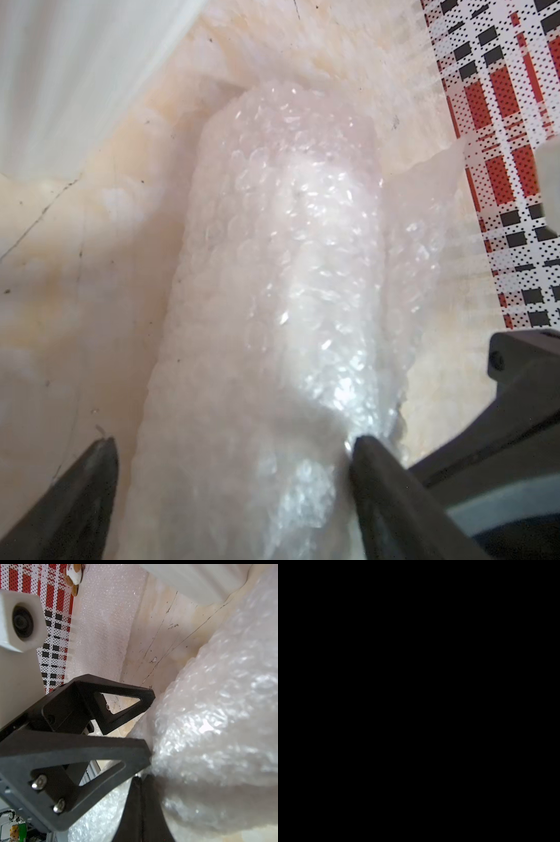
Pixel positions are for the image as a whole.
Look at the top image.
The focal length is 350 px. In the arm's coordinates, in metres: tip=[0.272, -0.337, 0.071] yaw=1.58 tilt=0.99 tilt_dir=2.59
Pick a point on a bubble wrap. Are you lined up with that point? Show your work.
Bubble wrap: at (309, 256)
Spot straight below the gripper: (232, 456)
Offset right in the picture ≈ 0.023 m
Offset up in the picture ≈ 0.056 m
Picture right, in the arm's axes = (cos(yaw), sin(yaw)) = (cos(1.58), sin(1.58)) = (-0.009, 1.000)
Picture up, in the arm's axes = (-sin(yaw), cos(yaw)) = (-1.000, -0.009)
Move = offset right · picture right + offset up · picture up = 0.023 · (-0.009, 1.000) + 0.056 · (-1.000, -0.009) = (-0.056, 0.022) m
Goal = tip + move = (0.272, -0.337) + (-0.056, 0.022) = (0.216, -0.315) m
Length of the move = √((-0.056)² + 0.022²) = 0.060 m
Lined up (within 0.02 m)? 0.060 ≥ 0.02, so no
